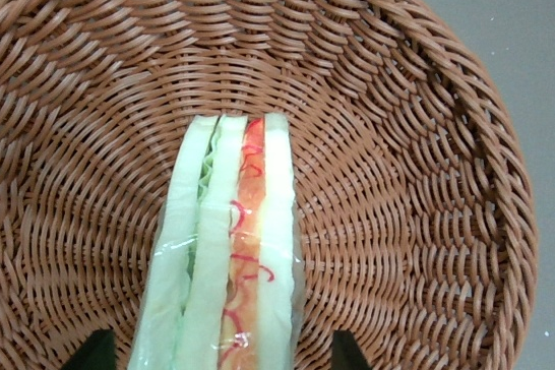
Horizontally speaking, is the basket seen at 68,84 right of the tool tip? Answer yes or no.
No.
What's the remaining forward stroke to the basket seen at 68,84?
5 centimeters.
